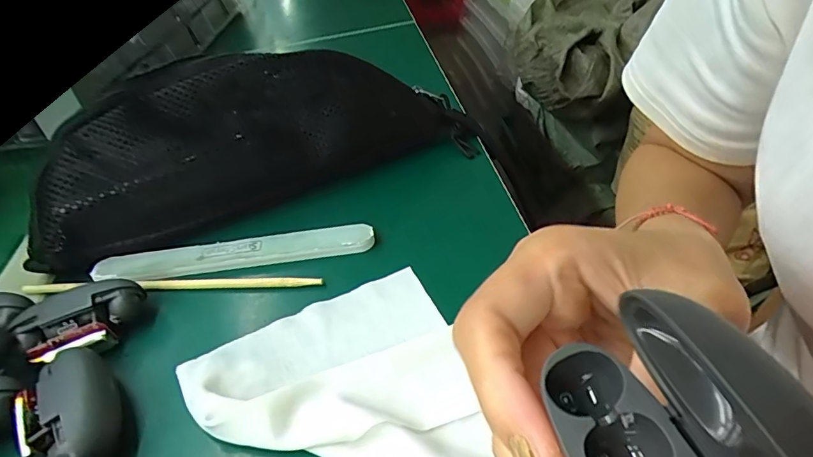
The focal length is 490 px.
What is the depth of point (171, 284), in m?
0.290
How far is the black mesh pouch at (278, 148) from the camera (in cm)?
33.4
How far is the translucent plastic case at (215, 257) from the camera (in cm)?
30.4
